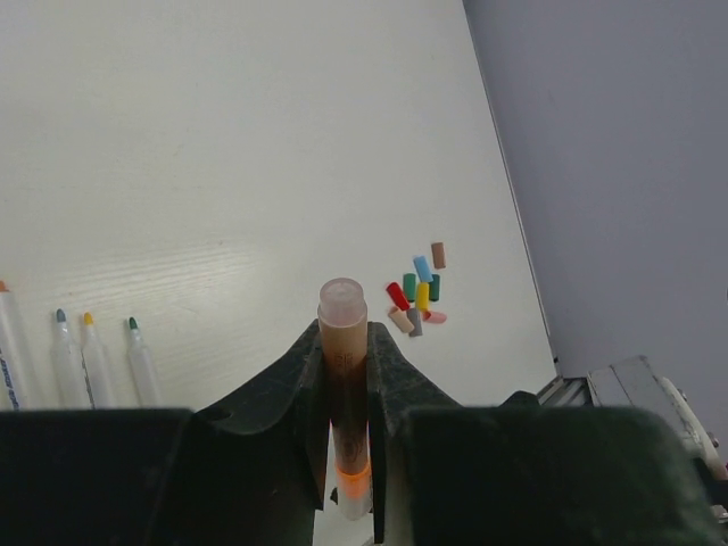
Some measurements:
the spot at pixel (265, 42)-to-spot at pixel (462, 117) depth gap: 25.0 centimeters
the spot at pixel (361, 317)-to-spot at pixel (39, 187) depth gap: 14.3 centimeters
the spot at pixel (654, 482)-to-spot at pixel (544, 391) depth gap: 66.5 centimeters
